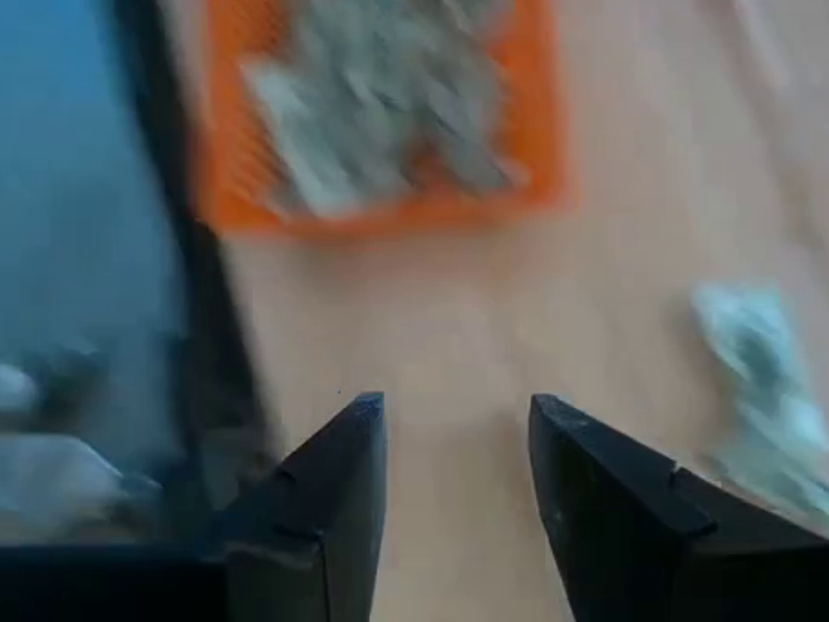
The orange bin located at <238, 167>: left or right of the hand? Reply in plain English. To bring the tool in line with the orange bin located at <238, 167>, nudge it left.
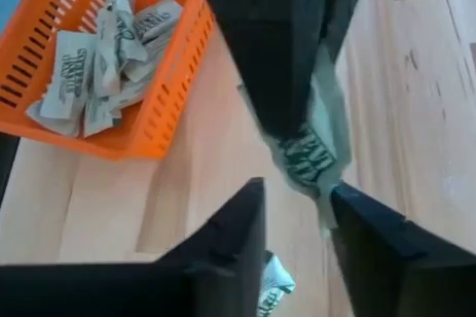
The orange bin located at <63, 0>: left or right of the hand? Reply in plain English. To bring the tool in line with the orange bin located at <63, 0>, nudge it left.
